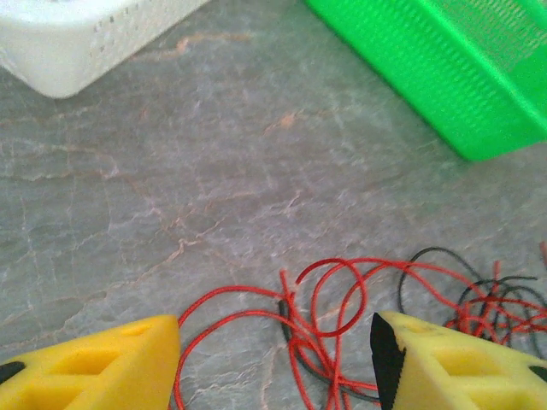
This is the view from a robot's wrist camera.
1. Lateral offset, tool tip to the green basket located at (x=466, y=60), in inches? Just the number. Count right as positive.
6.9
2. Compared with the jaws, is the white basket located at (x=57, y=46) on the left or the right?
left
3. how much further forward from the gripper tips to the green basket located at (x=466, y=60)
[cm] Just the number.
26.9
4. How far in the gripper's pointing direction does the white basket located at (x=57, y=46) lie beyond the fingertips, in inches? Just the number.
4.5
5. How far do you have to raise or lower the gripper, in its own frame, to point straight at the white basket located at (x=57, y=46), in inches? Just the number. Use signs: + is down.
-2.8
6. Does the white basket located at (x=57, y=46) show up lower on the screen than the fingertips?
no
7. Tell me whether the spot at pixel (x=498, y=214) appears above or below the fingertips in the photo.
above
